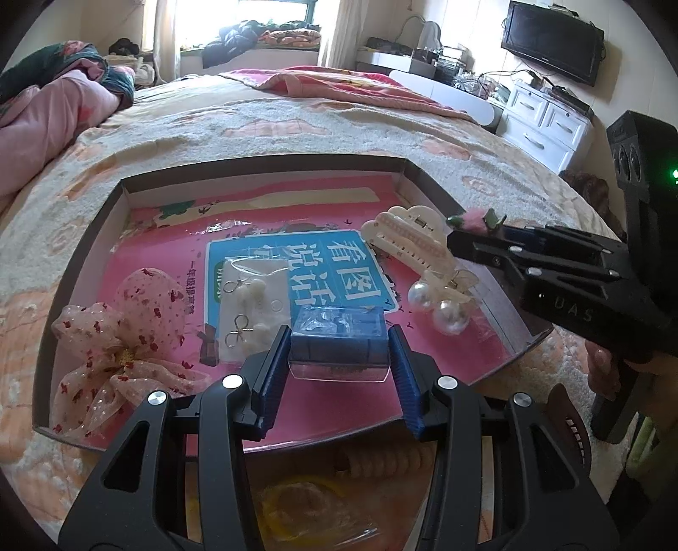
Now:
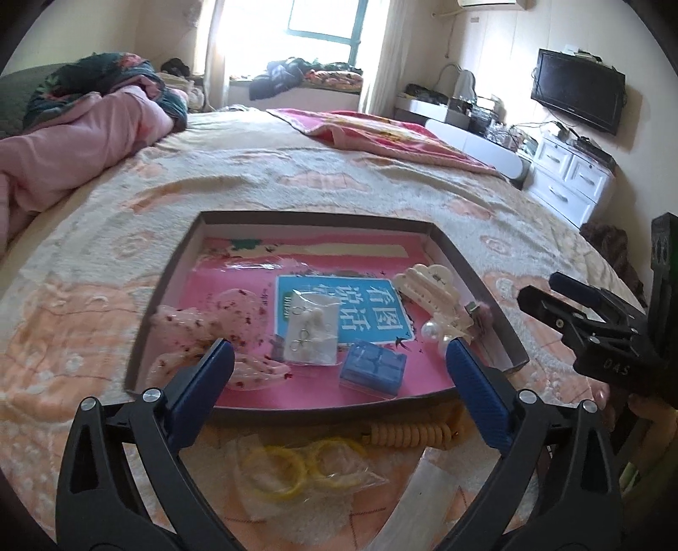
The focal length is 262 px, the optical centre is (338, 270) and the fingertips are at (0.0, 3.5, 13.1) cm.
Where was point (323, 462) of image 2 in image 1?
[286, 516]
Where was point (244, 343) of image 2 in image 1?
[156, 347]
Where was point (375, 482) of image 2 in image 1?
[360, 536]
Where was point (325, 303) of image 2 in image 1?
[268, 271]
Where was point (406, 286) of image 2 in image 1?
[380, 236]
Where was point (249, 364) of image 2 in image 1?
[159, 380]
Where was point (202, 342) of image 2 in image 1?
[110, 350]
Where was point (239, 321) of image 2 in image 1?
[148, 314]
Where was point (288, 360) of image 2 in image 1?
[225, 361]
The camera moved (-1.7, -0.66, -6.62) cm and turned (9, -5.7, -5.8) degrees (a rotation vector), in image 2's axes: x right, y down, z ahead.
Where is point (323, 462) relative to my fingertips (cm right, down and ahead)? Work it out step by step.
In image 1: (286, 516)
Lens distortion: too large to triangulate
Depth ≈ 11.9 cm
Right of the camera ≈ -0.8 cm
Down from the camera ≈ 10.9 cm
From the fingertips = (right, down, depth) - fingertips = (-0.8, 10.9, 11.9) - (0.0, 3.5, 13.1) = (-0.8, 7.4, -1.2) cm
If I closed now, would that point be between the fingertips? no
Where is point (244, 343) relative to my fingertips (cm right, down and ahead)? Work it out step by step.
In image 1: (156, 347)
Lens distortion: too large to triangulate
Depth ≈ 16.8 cm
Right of the camera ≈ -6.5 cm
Down from the camera ≈ 5.1 cm
From the fingertips = (right, down, depth) - fingertips = (-6.5, 5.1, 16.8) - (0.0, 3.5, 13.1) = (-6.5, 1.6, 3.7) cm
If I closed now, would that point be between the fingertips? no
